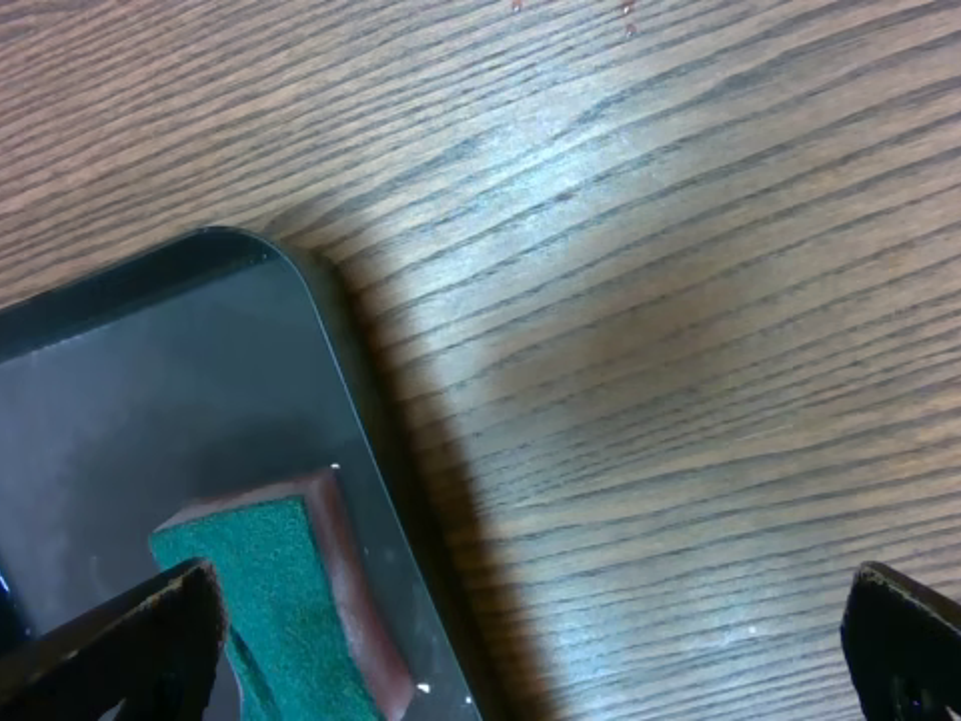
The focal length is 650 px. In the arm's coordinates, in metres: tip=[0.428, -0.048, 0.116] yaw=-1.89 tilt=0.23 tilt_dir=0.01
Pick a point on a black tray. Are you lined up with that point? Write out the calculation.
Black tray: pixel (165, 387)
Where the gripper would land: (560, 388)
Offset right in the image: about -0.137 m
Offset up in the image: about -0.003 m
Image right, in the arm's axes = (cos(yaw), sin(yaw)) = (cos(-1.89), sin(-1.89)) = (-0.314, -0.949)
Image up, in the arm's axes = (-sin(yaw), cos(yaw)) = (0.949, -0.314)
Move = offset right * image right + offset up * image up = -0.137 * (-0.314, -0.949) + (-0.003) * (0.949, -0.314) = (0.040, 0.131) m
Goal = tip + move = (0.428, -0.048) + (0.040, 0.131) = (0.468, 0.083) m
Distance to move = sqrt(0.040^2 + 0.131^2) = 0.137 m
Lined up (within 0.02 m)? 0.137 >= 0.02, so no
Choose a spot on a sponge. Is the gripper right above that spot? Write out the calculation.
Sponge: pixel (317, 661)
Where the gripper would land: (560, 388)
Offset right in the image: about -0.075 m
Offset up in the image: about -0.085 m
Image right, in the arm's axes = (cos(yaw), sin(yaw)) = (cos(-1.89), sin(-1.89)) = (-0.314, -0.949)
Image up, in the arm's axes = (-sin(yaw), cos(yaw)) = (0.949, -0.314)
Move = offset right * image right + offset up * image up = -0.075 * (-0.314, -0.949) + (-0.085) * (0.949, -0.314) = (-0.057, 0.098) m
Goal = tip + move = (0.428, -0.048) + (-0.057, 0.098) = (0.371, 0.050) m
Distance to move = sqrt((-0.057)^2 + 0.098^2) = 0.113 m
Lined up (within 0.02 m)? 0.113 >= 0.02, so no
